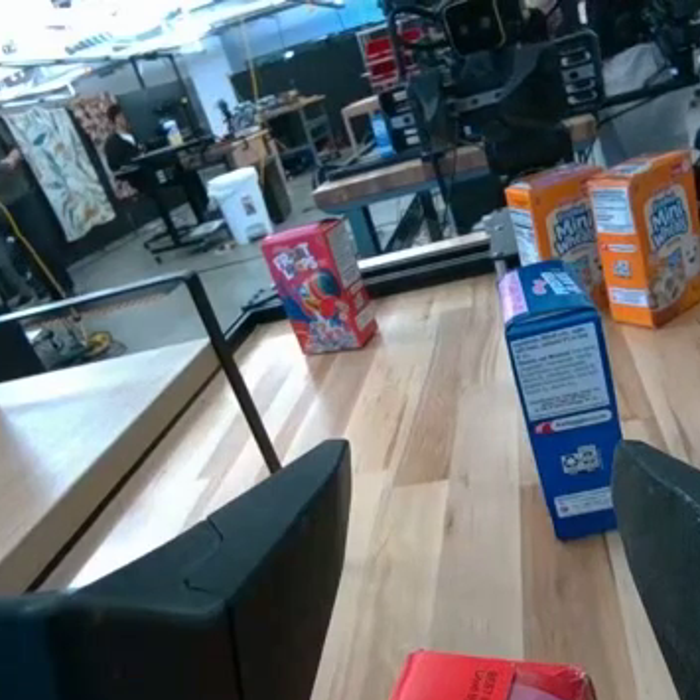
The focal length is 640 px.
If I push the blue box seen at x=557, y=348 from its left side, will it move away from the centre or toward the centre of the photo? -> away from the centre
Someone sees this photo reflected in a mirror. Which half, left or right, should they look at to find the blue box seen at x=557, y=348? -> left
